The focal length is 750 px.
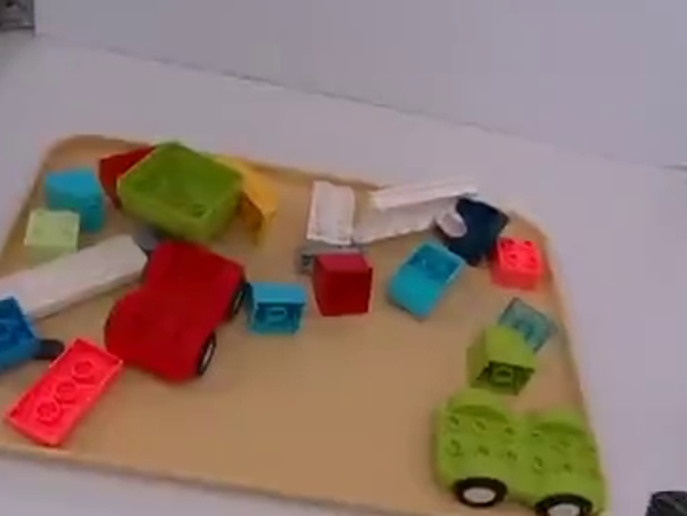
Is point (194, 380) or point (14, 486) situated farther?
point (194, 380)

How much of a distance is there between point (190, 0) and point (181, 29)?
29 mm

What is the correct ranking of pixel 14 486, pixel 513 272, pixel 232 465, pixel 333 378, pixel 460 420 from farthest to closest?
pixel 513 272, pixel 333 378, pixel 460 420, pixel 232 465, pixel 14 486

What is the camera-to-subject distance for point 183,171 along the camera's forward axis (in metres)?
0.496

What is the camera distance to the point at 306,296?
499mm

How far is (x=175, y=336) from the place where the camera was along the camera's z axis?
0.420 meters

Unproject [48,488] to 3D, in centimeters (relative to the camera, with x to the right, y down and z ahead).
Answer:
(-15.1, 11.9, 36.9)

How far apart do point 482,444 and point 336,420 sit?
0.084m

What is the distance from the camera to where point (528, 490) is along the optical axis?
41.0 centimetres

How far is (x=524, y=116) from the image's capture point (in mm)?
697

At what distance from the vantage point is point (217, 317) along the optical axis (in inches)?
17.29

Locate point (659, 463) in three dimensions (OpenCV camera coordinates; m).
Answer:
(0.195, 0.128, 0.475)

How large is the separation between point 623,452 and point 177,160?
343mm

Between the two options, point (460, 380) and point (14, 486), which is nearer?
point (14, 486)

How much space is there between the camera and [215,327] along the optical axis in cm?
43.8

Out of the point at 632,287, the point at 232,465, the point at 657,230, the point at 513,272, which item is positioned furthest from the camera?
the point at 657,230

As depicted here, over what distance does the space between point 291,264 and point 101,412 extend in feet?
0.561

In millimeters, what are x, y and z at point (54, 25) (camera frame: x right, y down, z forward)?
(-259, -209, 649)

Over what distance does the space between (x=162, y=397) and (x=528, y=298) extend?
0.273 m

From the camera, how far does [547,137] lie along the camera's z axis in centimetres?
71.0

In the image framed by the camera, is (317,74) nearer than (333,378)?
No

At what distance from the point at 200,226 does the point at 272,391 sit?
0.113 metres

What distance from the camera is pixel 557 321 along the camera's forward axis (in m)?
0.535
